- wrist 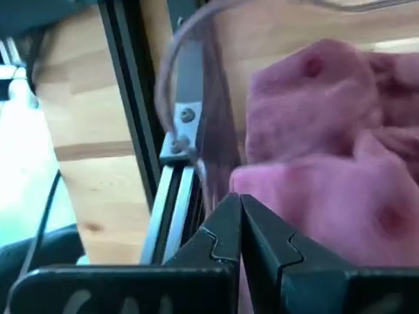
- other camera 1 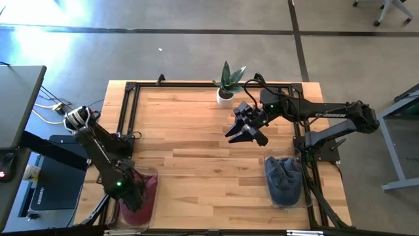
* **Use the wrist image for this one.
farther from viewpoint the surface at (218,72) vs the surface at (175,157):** The surface at (218,72).
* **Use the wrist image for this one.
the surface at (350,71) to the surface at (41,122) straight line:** 0.287 m.
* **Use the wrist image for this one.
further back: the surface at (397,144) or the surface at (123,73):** The surface at (123,73).
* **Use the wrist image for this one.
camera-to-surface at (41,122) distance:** 0.292 m.
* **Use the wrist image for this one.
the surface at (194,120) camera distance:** 0.152 m.
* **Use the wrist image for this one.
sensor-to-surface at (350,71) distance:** 0.130 m.
